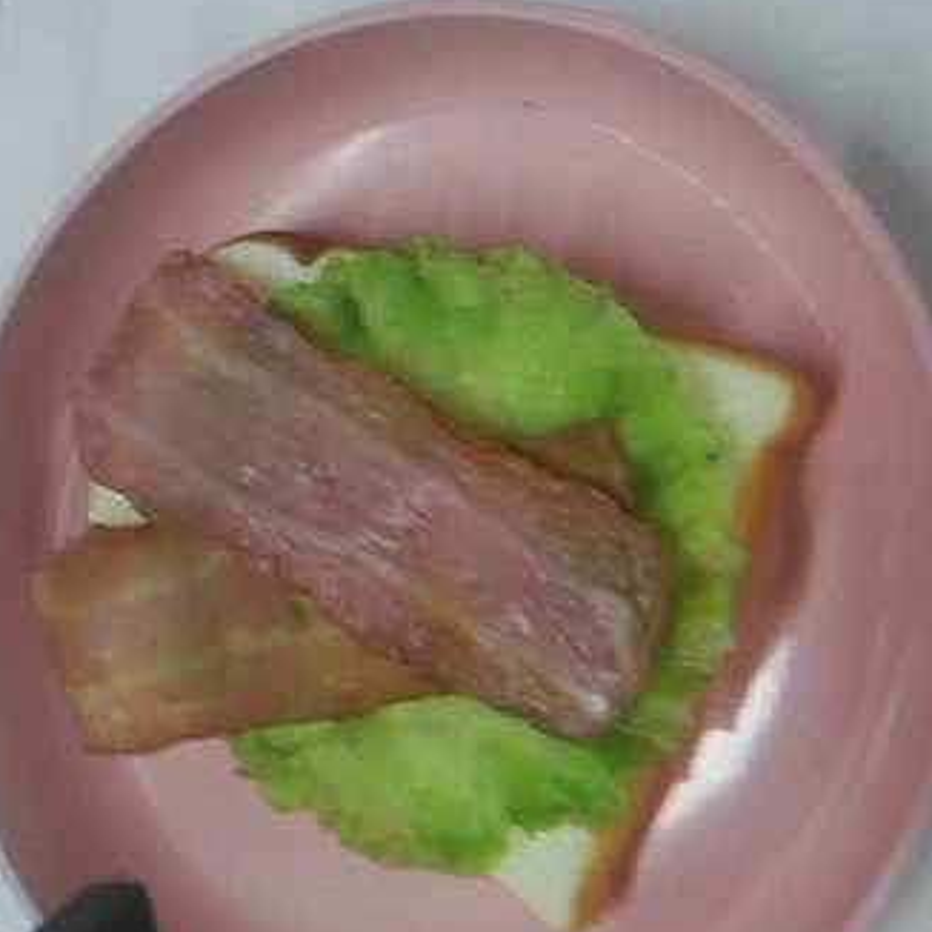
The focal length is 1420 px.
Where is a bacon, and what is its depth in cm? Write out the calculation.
Position in the image: (481, 567)
Endpoints: (320, 607), (433, 412)
Span in pixels = √((433 − 320)² + (607 − 412)²) = 225 px
True span ≈ 4.2 cm
Distance = focal length × true span / span in pixels = 1420 × 4.2 / 225 = 26.5 cm
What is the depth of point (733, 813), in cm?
26.2
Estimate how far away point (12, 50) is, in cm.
32.5
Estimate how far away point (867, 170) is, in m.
0.255
